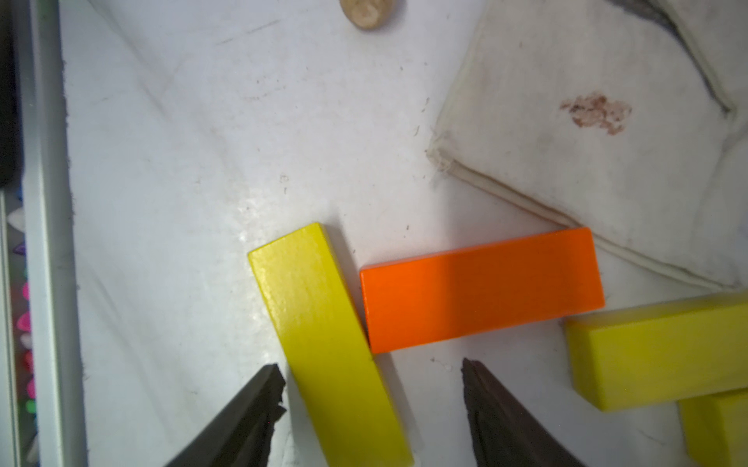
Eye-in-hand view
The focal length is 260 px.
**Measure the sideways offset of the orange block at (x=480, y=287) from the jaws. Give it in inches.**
right by 1.6

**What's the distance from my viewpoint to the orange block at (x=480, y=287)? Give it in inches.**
3.9

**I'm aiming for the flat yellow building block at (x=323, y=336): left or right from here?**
left

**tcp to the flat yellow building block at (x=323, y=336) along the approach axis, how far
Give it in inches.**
0.3

